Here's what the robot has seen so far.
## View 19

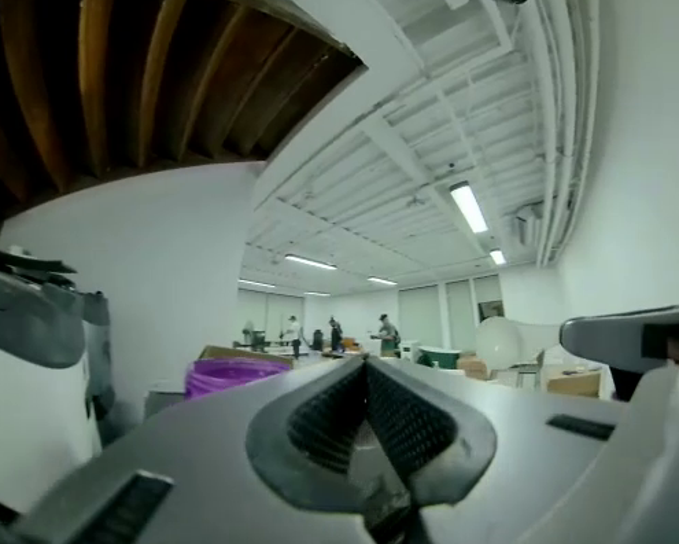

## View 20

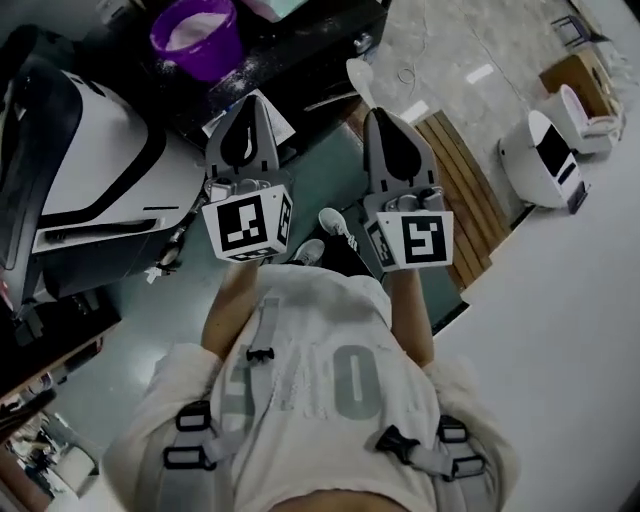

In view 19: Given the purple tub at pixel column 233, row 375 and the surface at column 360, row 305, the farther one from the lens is the surface at column 360, row 305.
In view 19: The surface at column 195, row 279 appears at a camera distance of 1.4 meters.
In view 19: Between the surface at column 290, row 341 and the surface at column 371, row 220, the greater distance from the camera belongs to the surface at column 290, row 341.
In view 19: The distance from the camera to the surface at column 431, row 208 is 2.6 meters.
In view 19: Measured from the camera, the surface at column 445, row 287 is 4.9 meters away.
